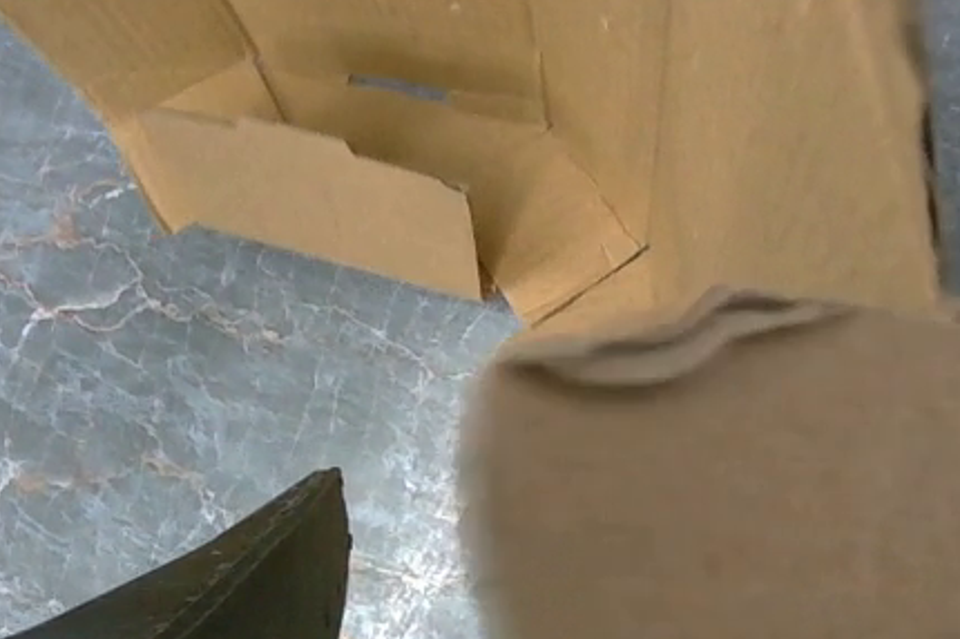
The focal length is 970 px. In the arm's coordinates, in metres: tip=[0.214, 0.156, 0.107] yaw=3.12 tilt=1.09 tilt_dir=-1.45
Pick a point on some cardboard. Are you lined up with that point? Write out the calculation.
Cardboard: pixel (583, 30)
Spot straight below the gripper: (658, 517)
Error right in the image ≈ -0.004 m
Error up in the image ≈ 0.102 m
Image right, in the arm's axes = (cos(yaw), sin(yaw)) = (cos(3.12), sin(3.12)) = (-1.000, 0.022)
Image up, in the arm's axes = (-sin(yaw), cos(yaw)) = (-0.022, -1.000)
Move = error right · image right + error up · image up = -0.004 · (-1.000, 0.022) + 0.102 · (-0.022, -1.000) = (0.002, -0.102) m
New position = tip + move = (0.214, 0.156) + (0.002, -0.102) = (0.216, 0.054) m
Distance to move = √(0.002² + (-0.102)²) = 0.102 m
Lined up (within 0.02 m)? 0.102 ≥ 0.02, so no
